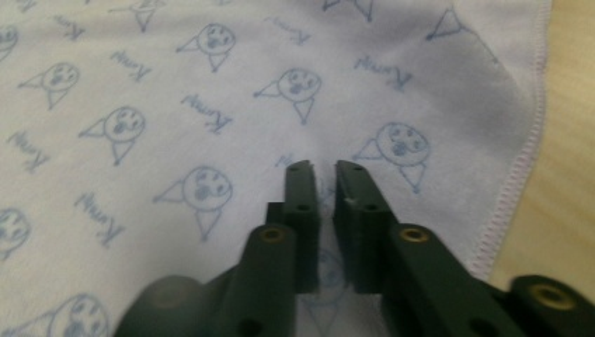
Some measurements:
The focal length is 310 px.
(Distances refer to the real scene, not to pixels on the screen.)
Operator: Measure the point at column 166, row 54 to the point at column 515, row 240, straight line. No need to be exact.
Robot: Approx. 188mm
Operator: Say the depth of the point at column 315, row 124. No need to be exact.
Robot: Approx. 137mm
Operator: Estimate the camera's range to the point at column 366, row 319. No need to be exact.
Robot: Approx. 89mm
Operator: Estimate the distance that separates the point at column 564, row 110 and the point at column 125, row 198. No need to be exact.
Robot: Approx. 187mm
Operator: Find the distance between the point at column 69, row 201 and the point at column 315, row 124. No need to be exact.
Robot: Approx. 114mm
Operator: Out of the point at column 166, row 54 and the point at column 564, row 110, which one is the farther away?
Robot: The point at column 166, row 54
